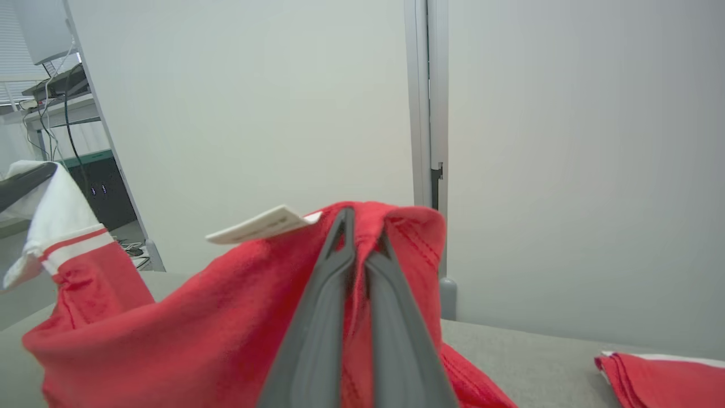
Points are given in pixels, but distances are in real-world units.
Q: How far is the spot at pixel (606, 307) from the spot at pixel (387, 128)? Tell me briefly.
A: roughly 0.553 metres
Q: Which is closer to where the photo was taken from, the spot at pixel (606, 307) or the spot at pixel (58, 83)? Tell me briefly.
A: Looks like the spot at pixel (606, 307).
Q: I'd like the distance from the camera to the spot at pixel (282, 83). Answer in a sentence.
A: The camera is 0.612 metres from the spot at pixel (282, 83).
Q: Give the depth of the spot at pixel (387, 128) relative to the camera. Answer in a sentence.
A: I'd say 0.561 metres.
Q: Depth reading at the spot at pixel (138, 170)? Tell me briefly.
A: Depth: 0.918 metres.
